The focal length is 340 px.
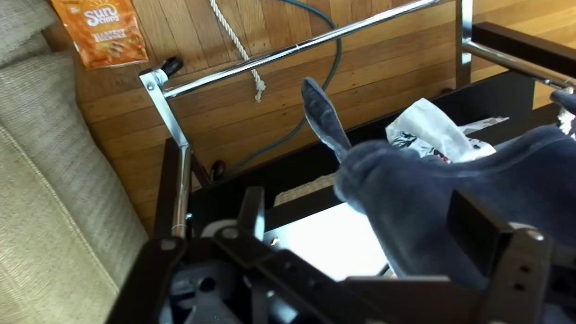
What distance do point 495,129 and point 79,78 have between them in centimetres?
83.4

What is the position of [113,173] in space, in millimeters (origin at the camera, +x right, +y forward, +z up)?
(-406, 803, -26)

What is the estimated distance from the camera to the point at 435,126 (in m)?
0.568

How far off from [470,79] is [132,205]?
95.7 centimetres

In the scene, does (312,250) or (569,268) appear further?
(312,250)

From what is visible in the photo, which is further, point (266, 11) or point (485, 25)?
point (485, 25)

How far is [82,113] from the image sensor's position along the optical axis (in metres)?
0.796

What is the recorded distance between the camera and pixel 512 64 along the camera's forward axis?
670 millimetres

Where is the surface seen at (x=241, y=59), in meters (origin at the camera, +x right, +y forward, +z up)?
(-0.111, 0.816, 0.244)

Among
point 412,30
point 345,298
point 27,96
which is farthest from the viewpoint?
point 412,30

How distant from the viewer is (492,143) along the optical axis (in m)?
0.533

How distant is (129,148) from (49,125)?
27.3 centimetres

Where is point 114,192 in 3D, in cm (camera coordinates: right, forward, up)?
(-39.2, 78.1, -6.9)

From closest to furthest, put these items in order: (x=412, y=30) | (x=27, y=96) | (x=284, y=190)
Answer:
(x=27, y=96)
(x=284, y=190)
(x=412, y=30)

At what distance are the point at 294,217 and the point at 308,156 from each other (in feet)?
0.805

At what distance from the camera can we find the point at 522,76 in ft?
2.591

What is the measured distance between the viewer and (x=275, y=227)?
52.1 centimetres

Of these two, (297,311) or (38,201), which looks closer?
(297,311)

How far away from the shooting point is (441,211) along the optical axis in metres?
0.190

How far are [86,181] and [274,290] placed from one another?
27.65 inches

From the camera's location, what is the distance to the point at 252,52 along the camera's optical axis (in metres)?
0.813

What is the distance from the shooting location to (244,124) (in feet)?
2.966

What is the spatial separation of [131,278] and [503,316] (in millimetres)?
90
